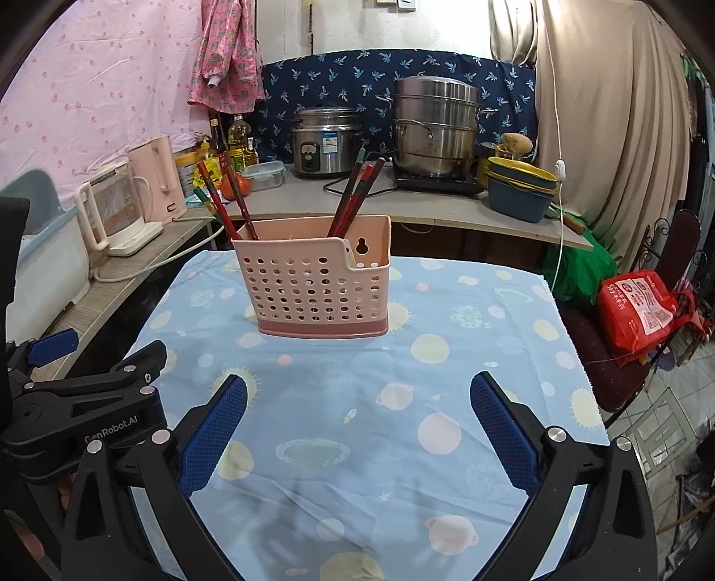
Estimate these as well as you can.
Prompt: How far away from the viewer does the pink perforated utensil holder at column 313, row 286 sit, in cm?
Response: 32.5 cm.

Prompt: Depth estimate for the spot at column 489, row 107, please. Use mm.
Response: It's roughly 834 mm from the lens.

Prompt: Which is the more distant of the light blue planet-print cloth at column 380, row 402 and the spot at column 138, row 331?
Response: The spot at column 138, row 331.

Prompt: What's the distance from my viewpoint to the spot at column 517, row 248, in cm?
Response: It's about 76.0 cm away.

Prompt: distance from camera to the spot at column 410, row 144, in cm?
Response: It's roughly 72.6 cm from the lens.

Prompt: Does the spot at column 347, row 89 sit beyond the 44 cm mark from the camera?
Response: yep

